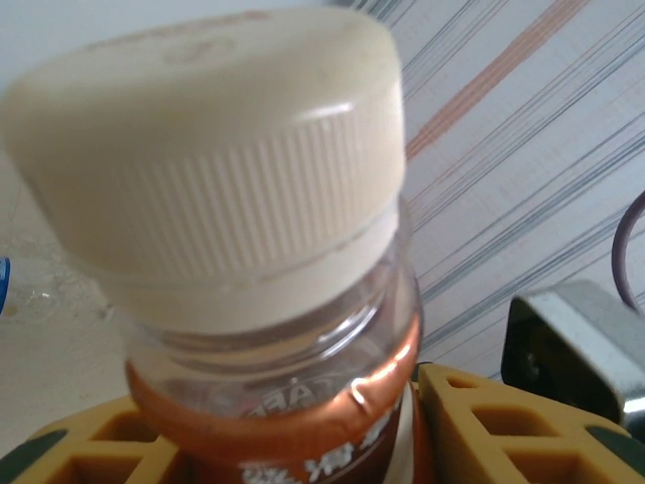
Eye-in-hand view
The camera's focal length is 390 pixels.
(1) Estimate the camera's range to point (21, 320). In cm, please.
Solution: 37.5 cm or so.
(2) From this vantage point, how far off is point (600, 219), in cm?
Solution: Looks like 59.6 cm.
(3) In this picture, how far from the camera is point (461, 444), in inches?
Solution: Looks like 2.3 in.
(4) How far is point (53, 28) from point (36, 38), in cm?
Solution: Looks like 2.5 cm.
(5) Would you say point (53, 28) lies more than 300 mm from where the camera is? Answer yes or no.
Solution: yes
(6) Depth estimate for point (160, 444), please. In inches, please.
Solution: About 2.4 in from the camera.
